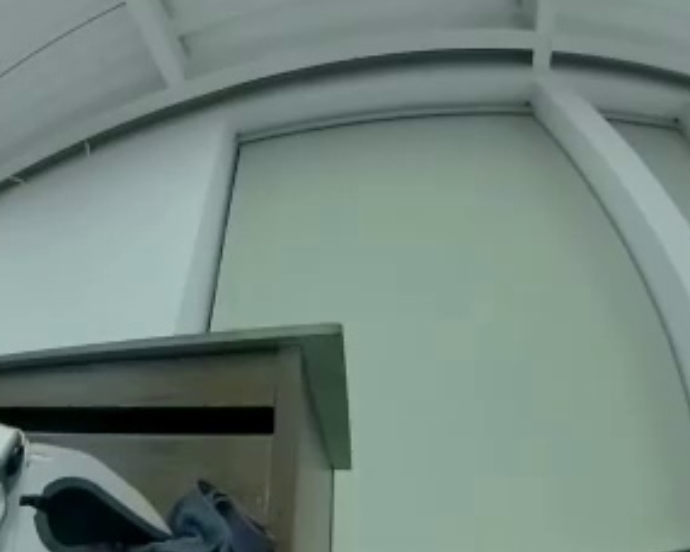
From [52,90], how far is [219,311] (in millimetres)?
1906

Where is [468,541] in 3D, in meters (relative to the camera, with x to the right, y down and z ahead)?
(0.345, 0.601, 0.754)

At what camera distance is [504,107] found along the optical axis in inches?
77.74

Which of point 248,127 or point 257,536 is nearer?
point 257,536

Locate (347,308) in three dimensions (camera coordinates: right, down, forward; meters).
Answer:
(0.009, 0.104, 1.210)

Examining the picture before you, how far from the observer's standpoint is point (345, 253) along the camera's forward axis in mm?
1365

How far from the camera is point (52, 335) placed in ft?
3.26

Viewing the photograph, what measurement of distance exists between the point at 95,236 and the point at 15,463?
1.54m

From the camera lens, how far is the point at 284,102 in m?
1.90

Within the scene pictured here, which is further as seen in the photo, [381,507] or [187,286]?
[187,286]

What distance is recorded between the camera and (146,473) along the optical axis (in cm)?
21.8

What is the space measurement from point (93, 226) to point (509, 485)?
1788 millimetres

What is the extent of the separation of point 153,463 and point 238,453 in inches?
2.83

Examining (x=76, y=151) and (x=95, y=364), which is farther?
(x=76, y=151)

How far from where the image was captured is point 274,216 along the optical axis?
153.6cm

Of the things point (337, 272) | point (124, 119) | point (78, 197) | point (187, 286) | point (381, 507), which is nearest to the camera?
point (381, 507)

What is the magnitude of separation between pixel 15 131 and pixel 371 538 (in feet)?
9.87

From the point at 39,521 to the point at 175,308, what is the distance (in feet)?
3.22

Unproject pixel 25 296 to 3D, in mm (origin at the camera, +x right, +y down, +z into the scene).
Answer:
(-1303, 0, 1153)

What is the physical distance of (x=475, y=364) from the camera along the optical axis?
1060mm

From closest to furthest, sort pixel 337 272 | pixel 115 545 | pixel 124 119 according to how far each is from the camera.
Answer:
pixel 115 545 → pixel 337 272 → pixel 124 119

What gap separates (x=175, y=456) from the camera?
0.23 m

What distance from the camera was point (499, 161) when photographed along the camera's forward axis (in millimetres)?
1673
